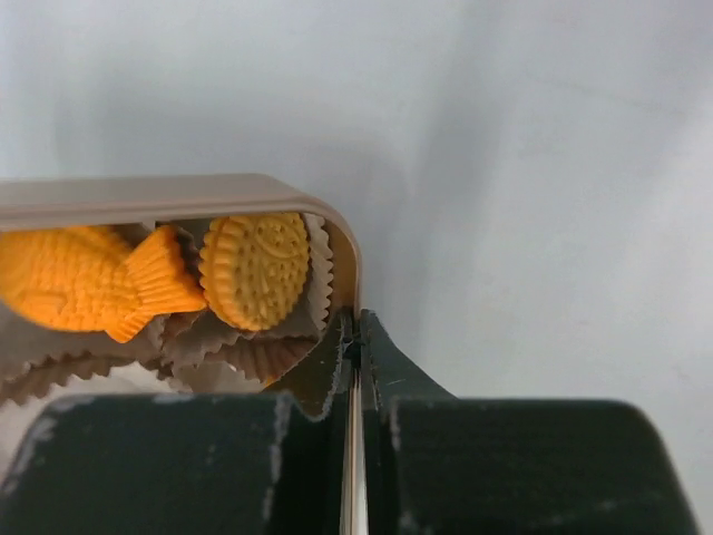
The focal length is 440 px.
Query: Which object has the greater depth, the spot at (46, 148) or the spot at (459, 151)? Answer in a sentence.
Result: Between the spot at (46, 148) and the spot at (459, 151), the object deeper in the scene is the spot at (46, 148).
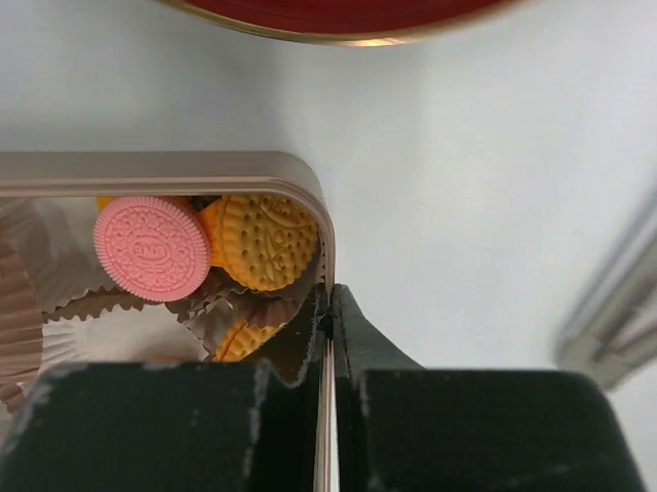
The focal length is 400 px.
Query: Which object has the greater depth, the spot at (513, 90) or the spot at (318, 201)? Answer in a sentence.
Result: Between the spot at (513, 90) and the spot at (318, 201), the object deeper in the scene is the spot at (513, 90).
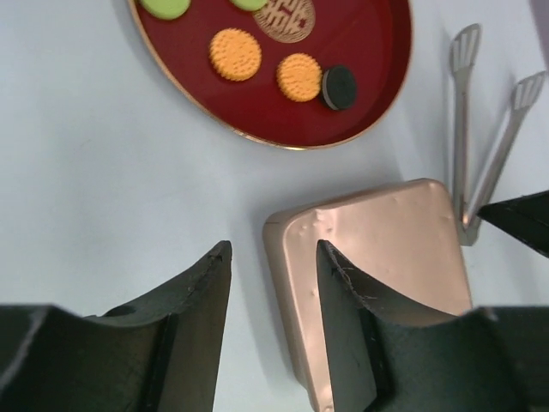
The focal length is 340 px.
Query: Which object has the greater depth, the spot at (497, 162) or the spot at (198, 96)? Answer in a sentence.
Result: Between the spot at (497, 162) and the spot at (198, 96), the object deeper in the scene is the spot at (497, 162).
